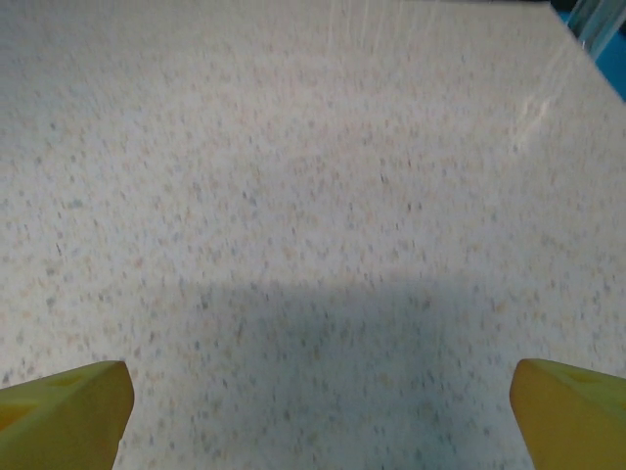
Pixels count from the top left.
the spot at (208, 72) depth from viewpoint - 297 mm.
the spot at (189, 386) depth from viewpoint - 167 mm.
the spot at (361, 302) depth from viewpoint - 195 mm.
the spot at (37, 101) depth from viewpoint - 266 mm.
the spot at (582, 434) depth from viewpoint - 71 mm.
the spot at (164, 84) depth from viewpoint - 285 mm.
